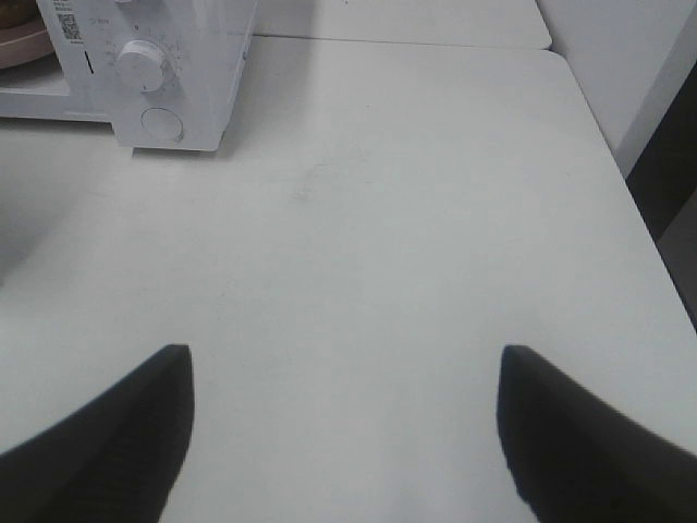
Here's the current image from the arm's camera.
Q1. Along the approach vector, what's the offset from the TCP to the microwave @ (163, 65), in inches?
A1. About 14.2 inches.

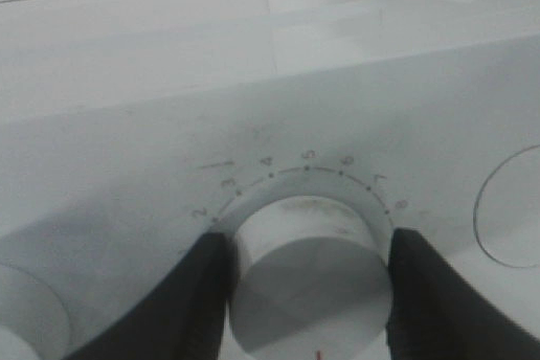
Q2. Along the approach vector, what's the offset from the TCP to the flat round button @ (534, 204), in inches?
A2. About 0.7 inches.

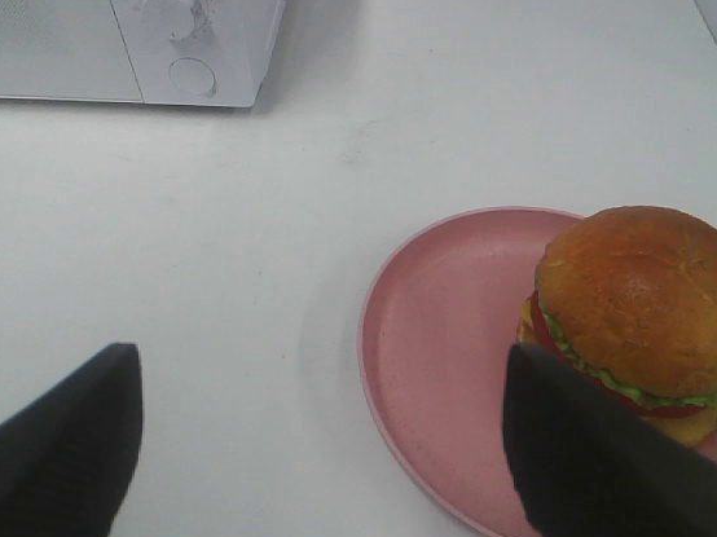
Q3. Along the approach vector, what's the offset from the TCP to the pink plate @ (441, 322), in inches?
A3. About 9.8 inches.

